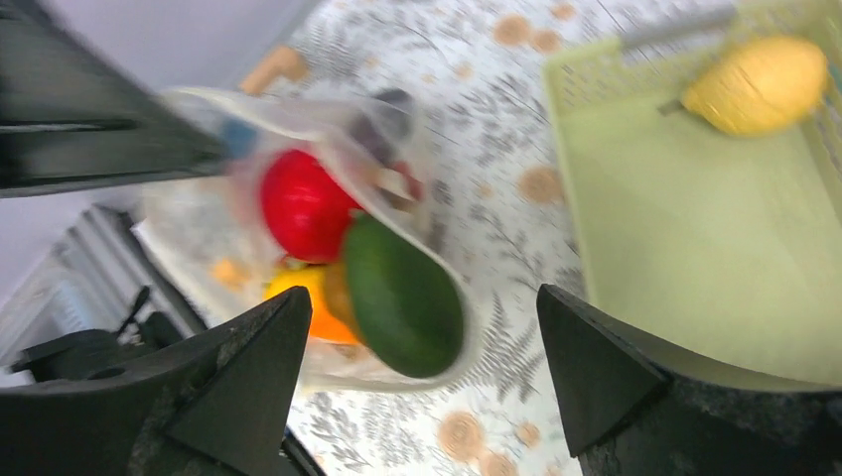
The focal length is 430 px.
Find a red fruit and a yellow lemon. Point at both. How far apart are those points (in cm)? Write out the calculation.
Red fruit: at (305, 203), depth ≈ 23.9 cm
Yellow lemon: at (759, 91), depth ≈ 31.2 cm
Gap across the image ≈ 32.5 cm
Depth gap = 31.2 - 23.9 = 7.3 cm
Total distance = √(gap across the image² + depth gap²) = √(32.5² + 7.3²) = 33.3 cm
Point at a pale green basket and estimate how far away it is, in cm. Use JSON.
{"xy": [706, 208], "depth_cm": 35.8}
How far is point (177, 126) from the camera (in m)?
0.178
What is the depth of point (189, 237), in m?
0.515
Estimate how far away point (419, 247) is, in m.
0.206
